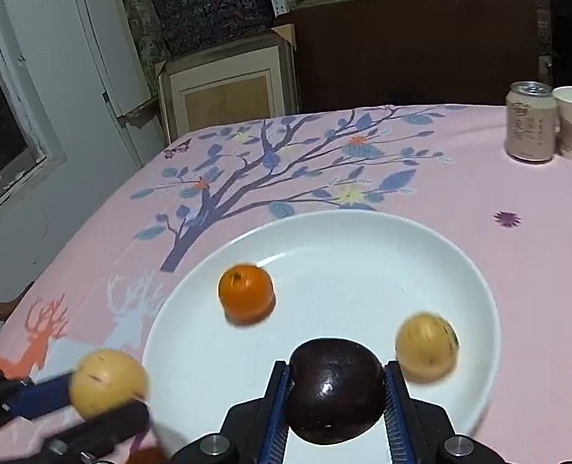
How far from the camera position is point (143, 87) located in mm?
1572

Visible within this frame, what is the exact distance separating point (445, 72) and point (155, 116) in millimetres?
1244

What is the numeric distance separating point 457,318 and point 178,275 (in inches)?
11.08

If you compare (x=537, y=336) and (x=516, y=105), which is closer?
(x=537, y=336)

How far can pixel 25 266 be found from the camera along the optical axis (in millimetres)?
1192

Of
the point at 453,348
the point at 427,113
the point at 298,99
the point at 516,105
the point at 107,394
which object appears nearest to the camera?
the point at 107,394

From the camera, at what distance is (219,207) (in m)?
0.49

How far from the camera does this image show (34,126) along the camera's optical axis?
1.23 m

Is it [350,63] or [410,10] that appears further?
[350,63]

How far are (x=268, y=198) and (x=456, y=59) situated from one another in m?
0.98

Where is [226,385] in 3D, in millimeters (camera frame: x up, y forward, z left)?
(-112, 268, 46)

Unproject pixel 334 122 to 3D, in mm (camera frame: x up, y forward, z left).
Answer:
(179, 608, -74)

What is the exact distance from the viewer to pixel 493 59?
1028 millimetres

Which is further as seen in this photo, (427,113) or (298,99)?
(298,99)

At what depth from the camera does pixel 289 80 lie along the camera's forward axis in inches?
52.09

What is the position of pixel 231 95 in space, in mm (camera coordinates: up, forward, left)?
(533, 1442, 224)

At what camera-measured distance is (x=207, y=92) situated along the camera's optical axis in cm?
148.0

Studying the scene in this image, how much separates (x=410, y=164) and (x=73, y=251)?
0.48 m

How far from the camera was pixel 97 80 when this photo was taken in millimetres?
1371

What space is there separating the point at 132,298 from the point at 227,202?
17.3cm

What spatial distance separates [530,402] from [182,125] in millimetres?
1629

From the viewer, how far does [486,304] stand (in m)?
0.23

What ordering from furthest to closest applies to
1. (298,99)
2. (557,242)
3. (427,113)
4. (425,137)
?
(298,99), (427,113), (425,137), (557,242)
